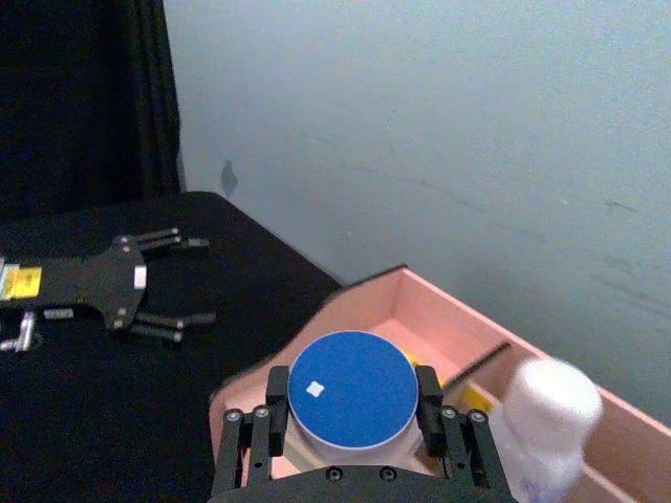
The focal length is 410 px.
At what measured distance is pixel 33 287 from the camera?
295 millimetres

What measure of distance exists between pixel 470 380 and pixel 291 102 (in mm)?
444

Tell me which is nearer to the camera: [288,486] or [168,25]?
[288,486]

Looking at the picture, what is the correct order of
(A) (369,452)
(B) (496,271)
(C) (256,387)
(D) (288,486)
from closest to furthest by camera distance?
(D) (288,486)
(A) (369,452)
(C) (256,387)
(B) (496,271)

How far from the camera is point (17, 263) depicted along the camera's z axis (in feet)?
1.00

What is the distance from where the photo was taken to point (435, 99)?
1.298 feet

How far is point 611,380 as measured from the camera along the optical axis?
0.34 m

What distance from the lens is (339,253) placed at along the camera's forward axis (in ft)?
1.90

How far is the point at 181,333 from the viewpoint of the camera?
0.31m

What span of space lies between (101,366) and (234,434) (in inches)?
14.06

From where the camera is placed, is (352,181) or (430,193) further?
(352,181)

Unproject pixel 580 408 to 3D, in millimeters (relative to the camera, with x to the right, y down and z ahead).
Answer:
(103, 65, 170)

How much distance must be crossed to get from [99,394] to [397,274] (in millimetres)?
300

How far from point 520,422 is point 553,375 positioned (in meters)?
0.03

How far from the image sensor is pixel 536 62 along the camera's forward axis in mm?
318

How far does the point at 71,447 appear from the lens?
33.6 cm

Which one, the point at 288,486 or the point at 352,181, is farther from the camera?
the point at 352,181

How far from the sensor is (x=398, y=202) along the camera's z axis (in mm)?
468

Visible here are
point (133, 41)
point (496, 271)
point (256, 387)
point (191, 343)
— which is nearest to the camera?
point (256, 387)

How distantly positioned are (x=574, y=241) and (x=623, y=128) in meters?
0.09

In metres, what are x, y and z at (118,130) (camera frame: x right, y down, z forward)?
(-0.434, -0.247, 0.832)

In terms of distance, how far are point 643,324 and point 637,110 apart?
0.516 ft

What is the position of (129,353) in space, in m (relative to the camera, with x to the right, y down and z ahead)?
(-0.214, 0.107, 0.432)
